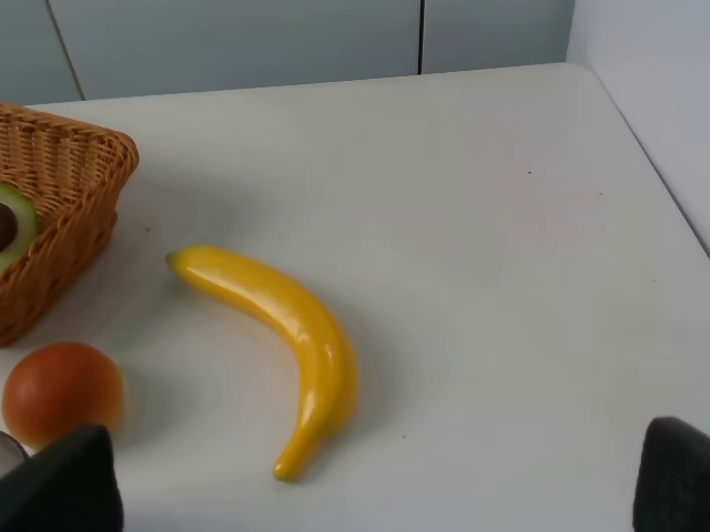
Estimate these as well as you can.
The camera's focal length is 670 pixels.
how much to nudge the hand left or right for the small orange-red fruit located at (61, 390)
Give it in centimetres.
left by 16.8
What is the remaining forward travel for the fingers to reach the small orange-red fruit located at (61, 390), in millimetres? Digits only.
227
